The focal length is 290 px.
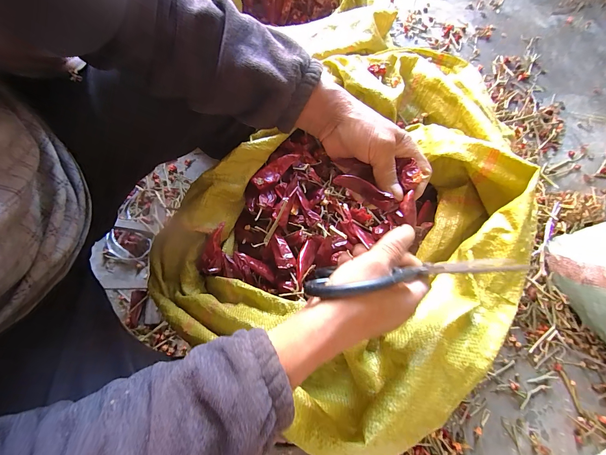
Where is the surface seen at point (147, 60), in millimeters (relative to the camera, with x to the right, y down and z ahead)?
(-149, -160, 280)

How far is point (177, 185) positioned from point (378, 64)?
1.922 feet

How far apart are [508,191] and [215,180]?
0.42 meters

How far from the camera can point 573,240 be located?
730 millimetres

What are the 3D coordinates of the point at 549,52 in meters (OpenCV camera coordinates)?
(0.861, -0.611, 1.017)

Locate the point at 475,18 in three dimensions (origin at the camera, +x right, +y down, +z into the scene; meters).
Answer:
(0.617, -0.748, 1.042)

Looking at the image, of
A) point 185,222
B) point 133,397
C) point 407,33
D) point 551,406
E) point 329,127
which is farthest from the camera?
point 407,33

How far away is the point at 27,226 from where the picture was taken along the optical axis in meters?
0.29

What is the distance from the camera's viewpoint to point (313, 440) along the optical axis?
10.76 inches

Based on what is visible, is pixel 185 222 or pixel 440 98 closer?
pixel 185 222

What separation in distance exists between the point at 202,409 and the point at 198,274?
30.5cm

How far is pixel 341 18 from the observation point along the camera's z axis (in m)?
0.57

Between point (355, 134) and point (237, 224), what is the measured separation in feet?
0.86

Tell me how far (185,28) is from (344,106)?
0.16 m

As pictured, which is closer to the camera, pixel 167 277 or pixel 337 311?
pixel 337 311

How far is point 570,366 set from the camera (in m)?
0.69

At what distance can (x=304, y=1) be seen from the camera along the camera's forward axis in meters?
0.74

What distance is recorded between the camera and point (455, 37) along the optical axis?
1.01 meters

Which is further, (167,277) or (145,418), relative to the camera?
(167,277)

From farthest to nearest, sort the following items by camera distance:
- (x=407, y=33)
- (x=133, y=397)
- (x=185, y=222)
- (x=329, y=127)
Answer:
1. (x=407, y=33)
2. (x=185, y=222)
3. (x=329, y=127)
4. (x=133, y=397)

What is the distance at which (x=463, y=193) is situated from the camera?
1.462ft

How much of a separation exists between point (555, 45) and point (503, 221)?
1.16 meters

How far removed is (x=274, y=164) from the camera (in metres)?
0.49
